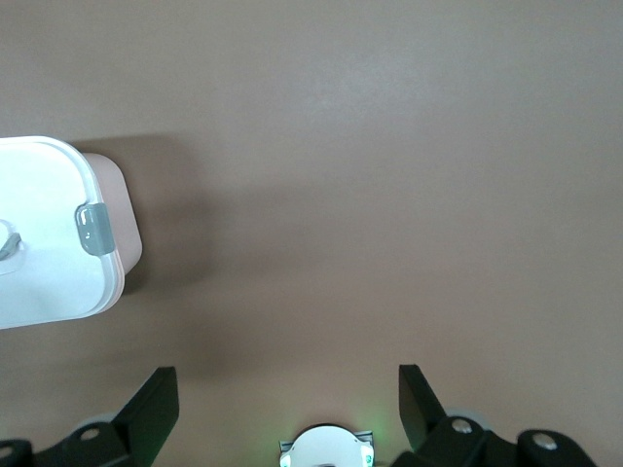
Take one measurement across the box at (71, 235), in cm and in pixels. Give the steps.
Actual span ≈ 22.7 cm
Edge pixels: (71, 145), (71, 318)
Apparent span = 318 - 145 = 173 px
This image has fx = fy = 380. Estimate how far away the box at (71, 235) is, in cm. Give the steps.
Depth = focal length · actual span / apparent span = 380 · 22.7 / 173 = 49.9 cm
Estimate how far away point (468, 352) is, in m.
0.694
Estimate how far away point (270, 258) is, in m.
0.640
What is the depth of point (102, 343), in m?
0.674
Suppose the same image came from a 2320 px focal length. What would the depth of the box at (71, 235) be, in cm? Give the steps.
Depth = focal length · actual span / apparent span = 2320 · 22.7 / 173 = 304.4 cm
